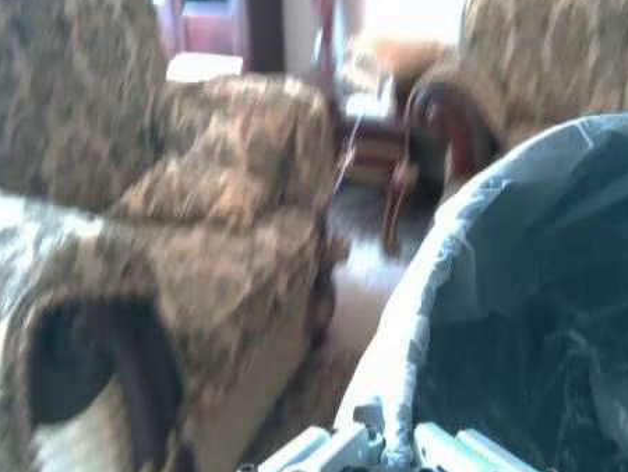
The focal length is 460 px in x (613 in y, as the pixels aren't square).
From the lens, the spot at pixel (x=219, y=317) is about 1.0 meters away.
In camera coordinates, the spot at pixel (x=376, y=42) has a depth of 2.2 meters.
Seen from the camera, the spot at pixel (x=191, y=254) lies at a depth of 1.1 meters.
From where the picture was taken, the spot at pixel (x=542, y=34) is about 2.0 meters away.
The distance from the camera to the spot at pixel (x=314, y=416) is 1.4 meters.
